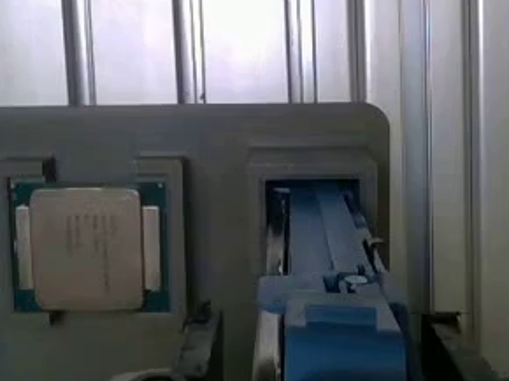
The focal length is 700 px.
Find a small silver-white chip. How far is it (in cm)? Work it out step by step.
Position in the image: (85, 230)
Opposite edges: (86, 188), (86, 309)
Size in pixels = 309 − 188 = 121 px
True size ≈ 4.1 cm
Depth = focal length × true size ÷ size in pixels = 700 × 4.1 ÷ 121 = 23.7 cm
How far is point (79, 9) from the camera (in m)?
0.246
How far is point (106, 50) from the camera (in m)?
0.244
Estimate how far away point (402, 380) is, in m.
0.100
